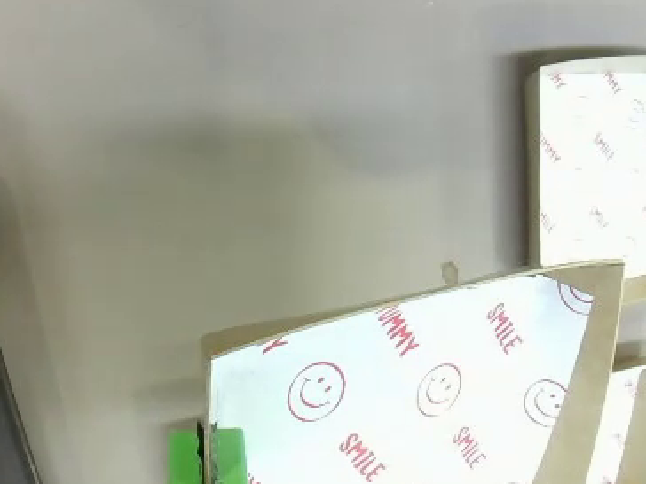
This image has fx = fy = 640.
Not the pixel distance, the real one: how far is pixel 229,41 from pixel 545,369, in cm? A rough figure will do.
22 cm
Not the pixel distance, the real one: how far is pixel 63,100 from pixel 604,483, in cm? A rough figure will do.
47 cm
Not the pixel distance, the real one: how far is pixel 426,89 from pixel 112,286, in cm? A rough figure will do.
20 cm
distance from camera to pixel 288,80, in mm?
327 mm
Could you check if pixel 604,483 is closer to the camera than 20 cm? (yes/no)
no
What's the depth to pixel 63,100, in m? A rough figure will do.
0.30 m
